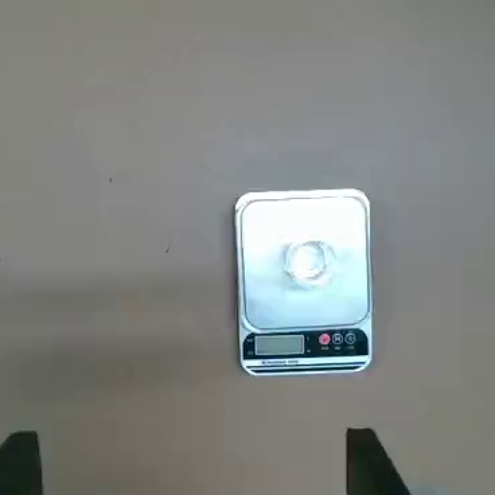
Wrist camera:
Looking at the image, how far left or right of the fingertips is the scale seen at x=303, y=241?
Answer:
Right: 0.089 meters.
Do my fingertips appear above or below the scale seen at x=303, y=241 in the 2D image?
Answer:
Below.
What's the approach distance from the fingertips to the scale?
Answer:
0.406 meters.
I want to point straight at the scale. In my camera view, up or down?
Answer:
Up.
